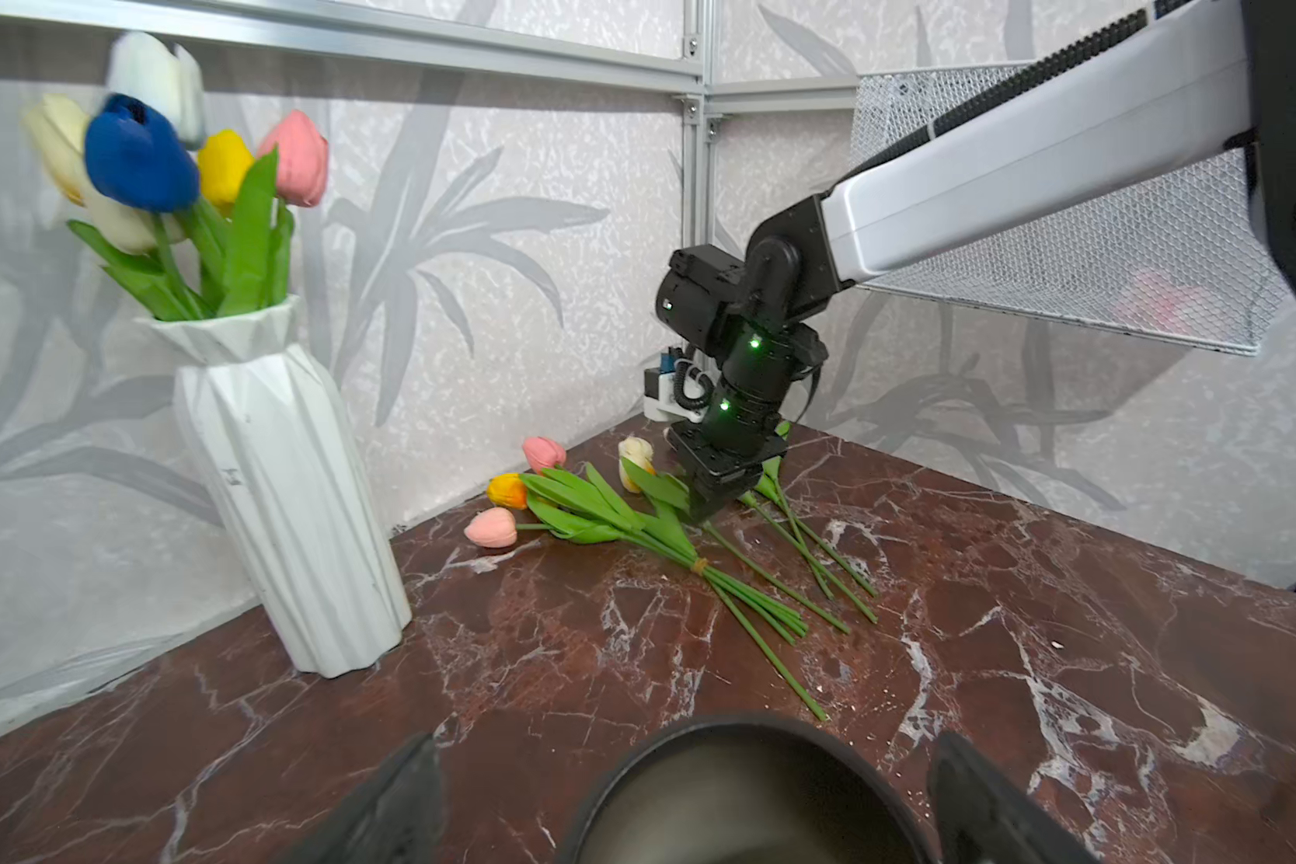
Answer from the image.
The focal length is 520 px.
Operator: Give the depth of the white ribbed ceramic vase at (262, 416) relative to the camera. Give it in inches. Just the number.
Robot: 11.5
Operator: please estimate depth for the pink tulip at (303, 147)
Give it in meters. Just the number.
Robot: 0.292
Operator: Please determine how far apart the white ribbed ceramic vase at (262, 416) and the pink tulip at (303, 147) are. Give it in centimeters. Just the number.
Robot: 14.3
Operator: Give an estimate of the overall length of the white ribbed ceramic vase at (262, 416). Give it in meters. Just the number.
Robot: 0.237
